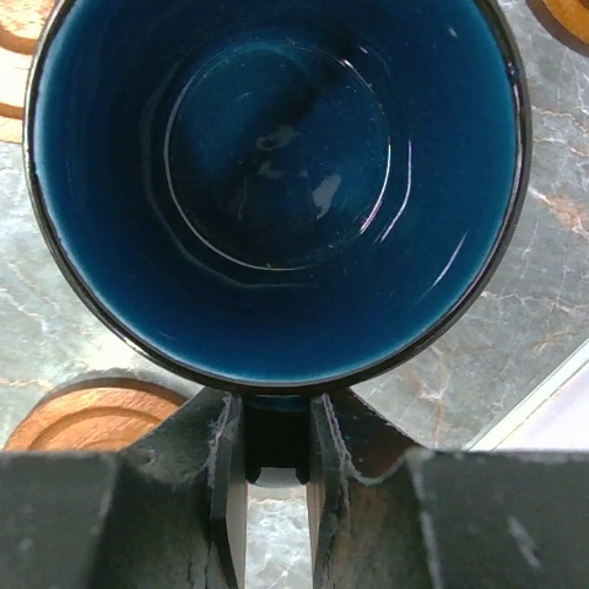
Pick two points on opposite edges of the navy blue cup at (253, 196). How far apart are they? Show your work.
True span: about 8.9 cm
Endpoints: (32, 196), (522, 196)
Span in pixels = 522 - 32 = 490 px
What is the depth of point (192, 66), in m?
0.136
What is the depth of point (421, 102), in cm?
12.4
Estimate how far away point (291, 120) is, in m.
0.149
